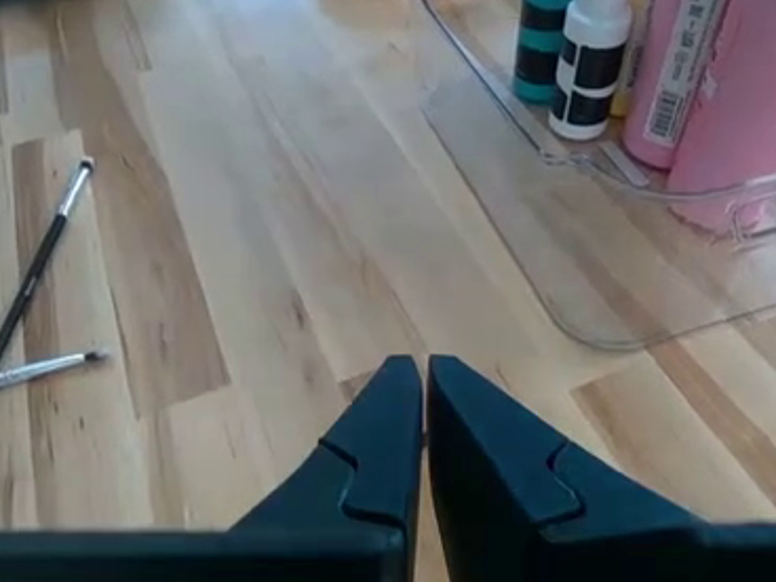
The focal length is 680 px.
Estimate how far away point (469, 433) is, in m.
0.075
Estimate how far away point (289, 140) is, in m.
0.426
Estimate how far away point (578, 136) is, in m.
0.410
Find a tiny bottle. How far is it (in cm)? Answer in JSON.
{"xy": [597, 22], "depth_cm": 35.7}
